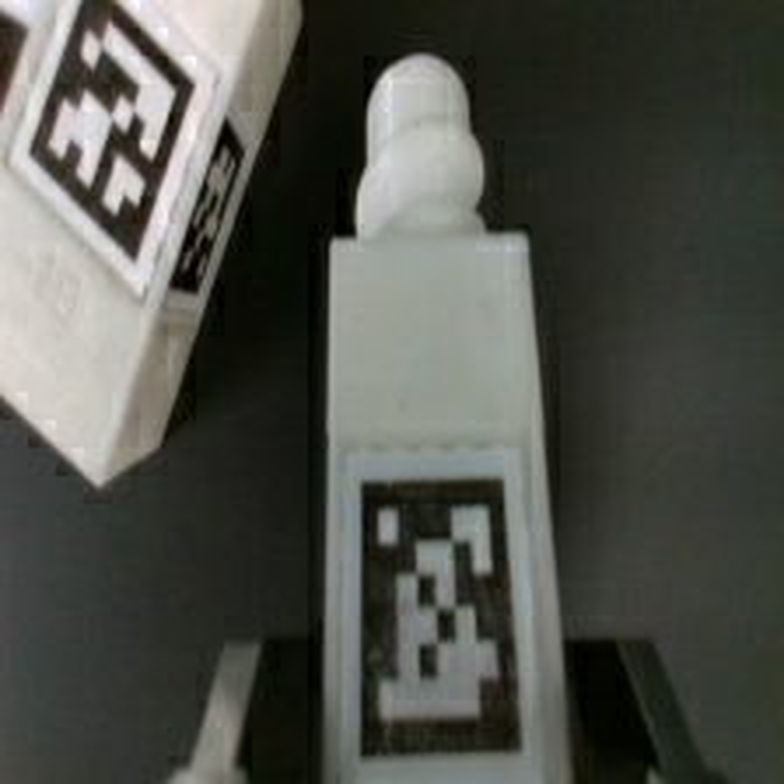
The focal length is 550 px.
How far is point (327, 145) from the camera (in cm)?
12.4
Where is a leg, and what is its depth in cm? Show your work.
Location: (428, 456)
Endpoints: (327, 420), (540, 420)
Size in the image = 540 − 327 = 213 px
Actual size ≈ 2.9 cm
Distance = focal length × actual size / size in the image = 550 × 2.9 / 213 = 7.5 cm
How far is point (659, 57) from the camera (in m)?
0.13
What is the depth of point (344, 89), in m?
0.12
